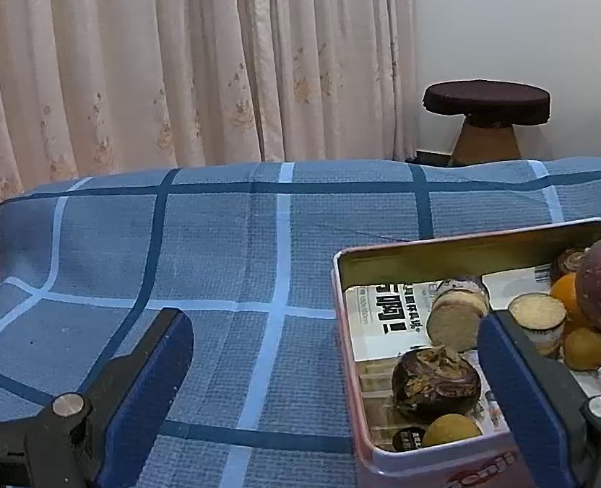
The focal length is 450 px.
Query: closer one? the spot at <256, 61> / the spot at <495, 439>
Answer in a sentence.
Result: Looking at the spot at <256, 61> and the spot at <495, 439>, what sits nearer the lens is the spot at <495, 439>.
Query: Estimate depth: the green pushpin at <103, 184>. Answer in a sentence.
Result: I can't answer that: there isn't a green pushpin in the photo.
Query: Which has the larger depth value, the spot at <430, 442> or the spot at <363, 14>? Answer in a sentence.
Result: In this photo, of the spot at <430, 442> and the spot at <363, 14>, the more distant one is the spot at <363, 14>.
